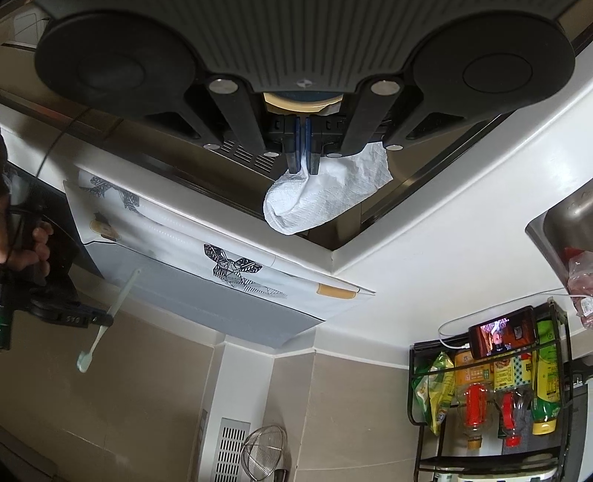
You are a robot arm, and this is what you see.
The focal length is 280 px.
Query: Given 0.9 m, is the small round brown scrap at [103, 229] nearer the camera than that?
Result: Yes.
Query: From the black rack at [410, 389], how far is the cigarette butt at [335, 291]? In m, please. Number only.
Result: 0.442
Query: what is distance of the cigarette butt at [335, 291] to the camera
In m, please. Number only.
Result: 0.399
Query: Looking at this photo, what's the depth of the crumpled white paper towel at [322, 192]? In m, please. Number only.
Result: 0.165
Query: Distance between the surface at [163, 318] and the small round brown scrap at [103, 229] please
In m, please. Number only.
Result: 0.472
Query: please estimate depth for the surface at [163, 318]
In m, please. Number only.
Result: 0.758
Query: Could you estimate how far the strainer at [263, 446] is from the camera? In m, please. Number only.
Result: 0.507
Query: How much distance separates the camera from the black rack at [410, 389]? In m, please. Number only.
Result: 0.599
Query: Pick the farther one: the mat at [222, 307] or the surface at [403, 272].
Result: mat at [222, 307]
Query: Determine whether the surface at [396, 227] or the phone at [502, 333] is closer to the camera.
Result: surface at [396, 227]
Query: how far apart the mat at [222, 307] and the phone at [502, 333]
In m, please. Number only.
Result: 0.616
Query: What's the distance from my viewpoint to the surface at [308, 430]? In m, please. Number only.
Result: 0.476
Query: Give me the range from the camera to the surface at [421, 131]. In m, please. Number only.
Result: 0.080
